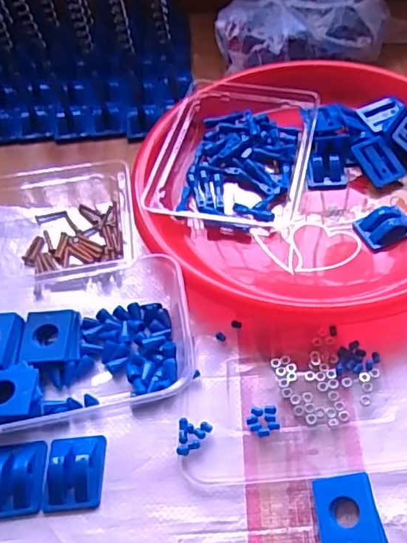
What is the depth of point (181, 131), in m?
0.47
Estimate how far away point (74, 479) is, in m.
0.33
